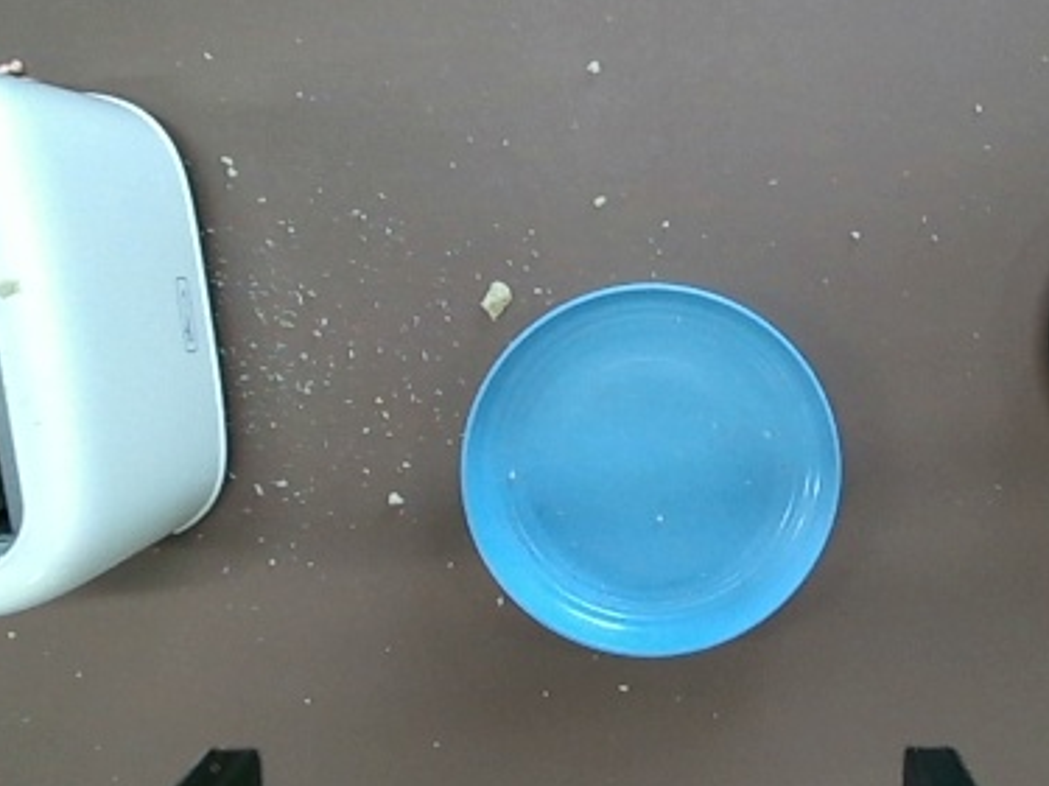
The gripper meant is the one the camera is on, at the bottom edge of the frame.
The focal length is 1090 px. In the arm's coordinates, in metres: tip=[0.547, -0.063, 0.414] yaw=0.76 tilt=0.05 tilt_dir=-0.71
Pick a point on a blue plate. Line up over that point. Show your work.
Blue plate: at (650, 468)
Where the gripper would land: (632, 372)
Offset right in the picture ≈ 0.008 m
Offset up in the picture ≈ -0.053 m
Picture right, in the arm's axes = (cos(yaw), sin(yaw)) = (cos(0.76), sin(0.76)) = (0.725, 0.689)
Picture up, in the arm's axes = (-sin(yaw), cos(yaw)) = (-0.689, 0.725)
Move = offset right × picture right + offset up × picture up = 0.008 × (0.725, 0.689) + (-0.053) × (-0.689, 0.725) = (0.042, -0.033) m
Target = tip + move = (0.547, -0.063) + (0.042, -0.033) = (0.589, -0.096) m
Length of the move = √(0.042² + (-0.033)²) = 0.053 m
Already lined up (within 0.02 m)? 0.053 ≥ 0.02, so no
